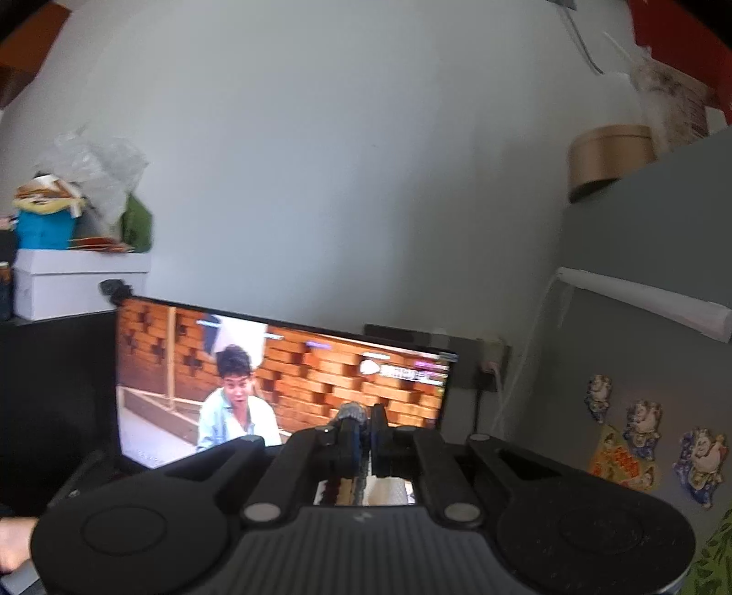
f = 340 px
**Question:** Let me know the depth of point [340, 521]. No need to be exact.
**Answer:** 2 inches

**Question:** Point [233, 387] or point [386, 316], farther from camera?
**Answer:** point [386, 316]

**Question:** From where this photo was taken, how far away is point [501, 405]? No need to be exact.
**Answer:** 18 inches

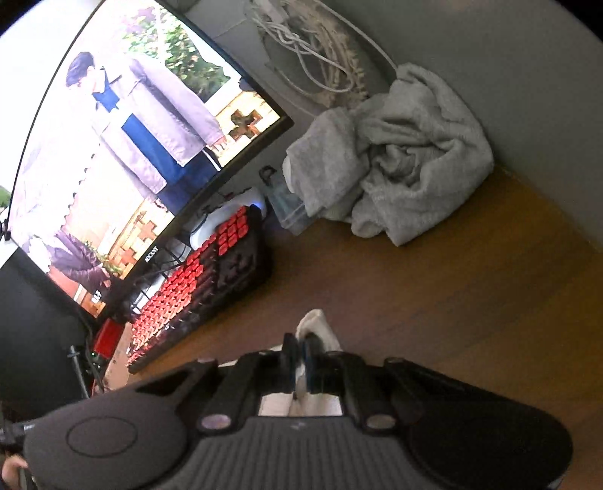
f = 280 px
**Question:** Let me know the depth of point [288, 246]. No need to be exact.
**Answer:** 12 inches

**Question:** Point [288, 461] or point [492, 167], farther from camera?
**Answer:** point [492, 167]

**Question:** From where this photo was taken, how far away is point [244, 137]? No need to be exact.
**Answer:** 12 inches

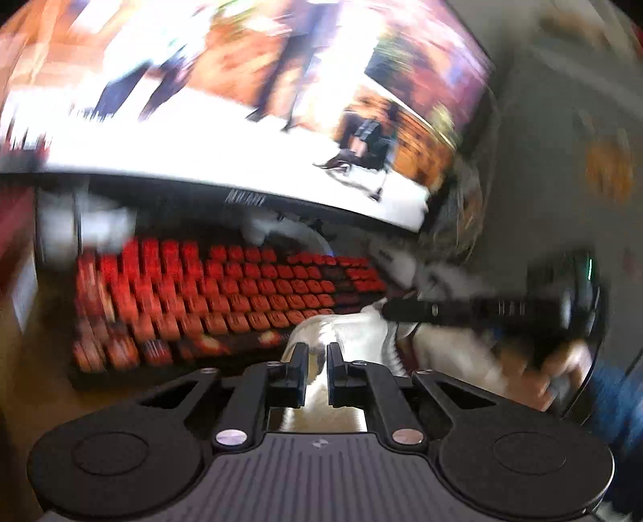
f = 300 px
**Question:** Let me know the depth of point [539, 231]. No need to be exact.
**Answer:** 17 inches

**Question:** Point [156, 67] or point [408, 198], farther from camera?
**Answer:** point [408, 198]

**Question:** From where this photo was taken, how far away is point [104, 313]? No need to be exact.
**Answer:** 7 inches

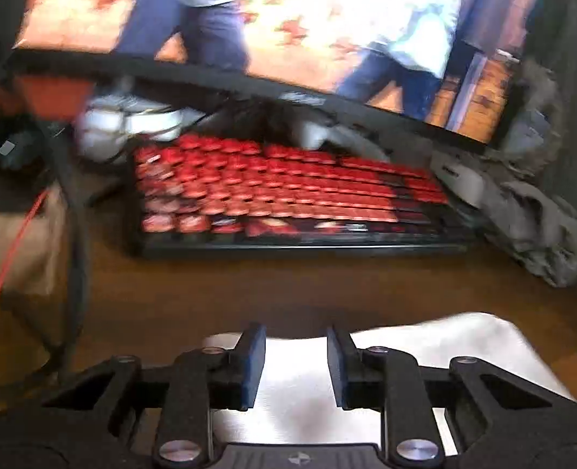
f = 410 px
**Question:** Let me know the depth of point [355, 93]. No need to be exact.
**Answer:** 16 inches

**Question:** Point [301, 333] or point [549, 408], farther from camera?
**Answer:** point [301, 333]

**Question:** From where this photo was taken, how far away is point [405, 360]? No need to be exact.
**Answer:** 4 inches

